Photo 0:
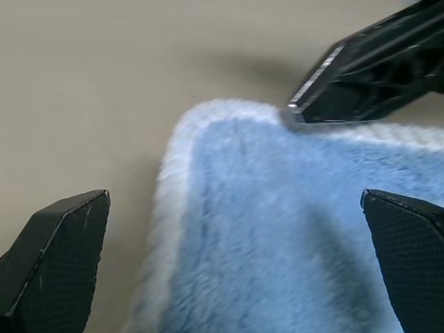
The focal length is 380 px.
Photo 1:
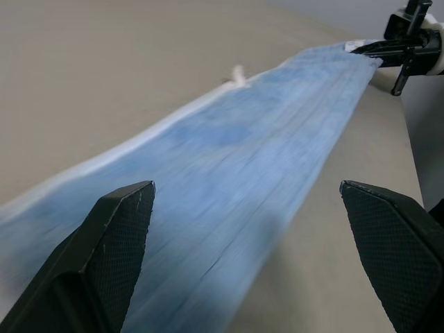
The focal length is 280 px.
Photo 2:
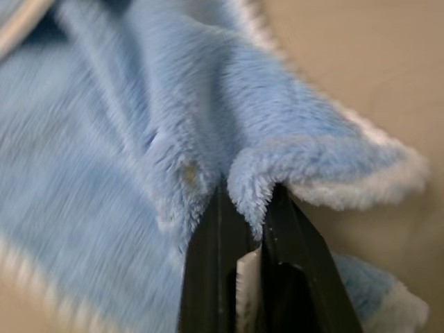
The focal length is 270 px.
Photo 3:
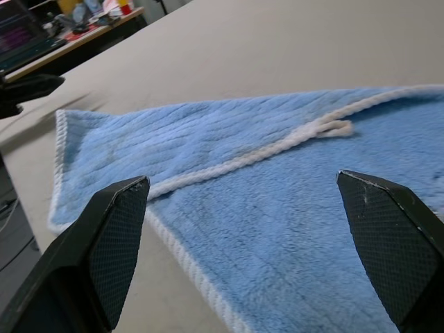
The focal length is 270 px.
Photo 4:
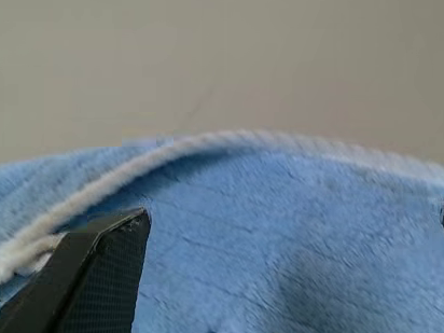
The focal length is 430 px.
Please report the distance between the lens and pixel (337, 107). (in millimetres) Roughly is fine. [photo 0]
144 mm
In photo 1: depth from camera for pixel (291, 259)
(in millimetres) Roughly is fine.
136 mm
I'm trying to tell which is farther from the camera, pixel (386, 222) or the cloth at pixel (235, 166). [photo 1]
The cloth at pixel (235, 166)
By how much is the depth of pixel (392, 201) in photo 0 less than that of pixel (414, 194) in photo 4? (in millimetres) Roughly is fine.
57 mm
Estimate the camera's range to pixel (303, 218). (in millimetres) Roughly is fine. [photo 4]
156 mm
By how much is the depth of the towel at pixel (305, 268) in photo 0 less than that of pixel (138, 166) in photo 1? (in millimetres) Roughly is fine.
42 mm
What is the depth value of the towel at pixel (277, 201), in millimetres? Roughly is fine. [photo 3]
163 mm
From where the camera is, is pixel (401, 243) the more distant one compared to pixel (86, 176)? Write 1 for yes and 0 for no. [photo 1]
0
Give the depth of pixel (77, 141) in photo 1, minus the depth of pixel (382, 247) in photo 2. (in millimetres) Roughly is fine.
84 mm
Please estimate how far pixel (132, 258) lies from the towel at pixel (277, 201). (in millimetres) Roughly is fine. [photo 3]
102 mm
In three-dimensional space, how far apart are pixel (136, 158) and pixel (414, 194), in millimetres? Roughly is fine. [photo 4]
112 mm
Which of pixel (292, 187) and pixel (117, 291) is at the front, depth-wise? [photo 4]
Pixel (117, 291)
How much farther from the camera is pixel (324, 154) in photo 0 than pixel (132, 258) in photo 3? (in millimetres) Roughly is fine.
70 mm
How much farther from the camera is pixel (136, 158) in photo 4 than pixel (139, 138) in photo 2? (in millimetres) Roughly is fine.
92 mm
